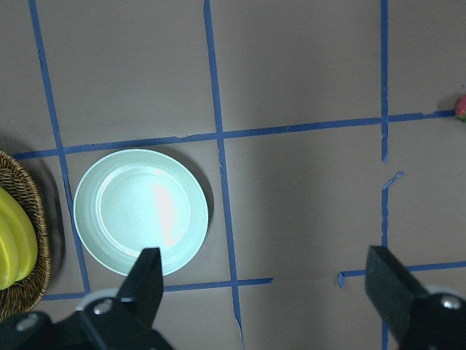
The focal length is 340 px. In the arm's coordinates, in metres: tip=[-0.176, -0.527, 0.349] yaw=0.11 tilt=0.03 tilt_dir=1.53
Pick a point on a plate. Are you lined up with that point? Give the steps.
Plate: at (140, 200)
Spot straight below the gripper: (251, 157)
Gap right in the image ≈ -0.168 m
Gap up in the image ≈ -0.061 m
Image right, in the arm's axes = (cos(yaw), sin(yaw)) = (cos(0.11), sin(0.11)) = (0.994, 0.110)
Image up, in the arm's axes = (-sin(yaw), cos(yaw)) = (-0.110, 0.994)
Move = gap right × image right + gap up × image up = -0.168 × (0.994, 0.110) + (-0.061) × (-0.110, 0.994) = (-0.160, -0.079) m
Target = tip + move = (-0.176, -0.527) + (-0.160, -0.079) = (-0.336, -0.606) m
Length of the move = √((-0.160)² + (-0.079)²) = 0.178 m
Lined up (within 0.02 m)? 0.178 ≥ 0.02, so no
